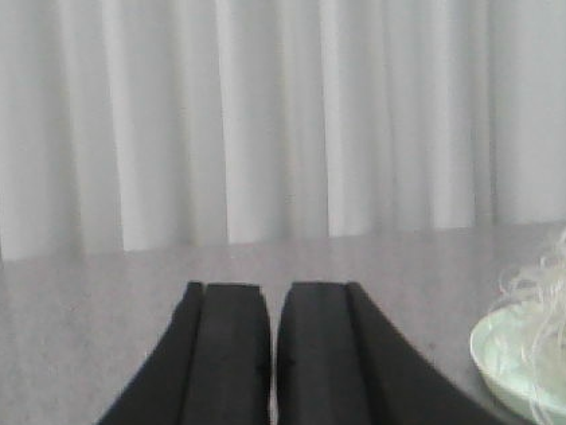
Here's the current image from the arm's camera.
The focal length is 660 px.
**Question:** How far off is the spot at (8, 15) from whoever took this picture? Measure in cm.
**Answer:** The spot at (8, 15) sits about 77.5 cm away.

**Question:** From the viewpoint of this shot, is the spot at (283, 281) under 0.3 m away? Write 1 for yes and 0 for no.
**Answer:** 0

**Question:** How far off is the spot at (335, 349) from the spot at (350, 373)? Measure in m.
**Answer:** They're about 0.006 m apart.

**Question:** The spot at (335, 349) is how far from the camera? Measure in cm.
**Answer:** Close to 9.8 cm.

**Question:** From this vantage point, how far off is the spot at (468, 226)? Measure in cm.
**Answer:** Its depth is about 82.5 cm.

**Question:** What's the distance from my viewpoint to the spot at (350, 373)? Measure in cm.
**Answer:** I'd say 9.3 cm.

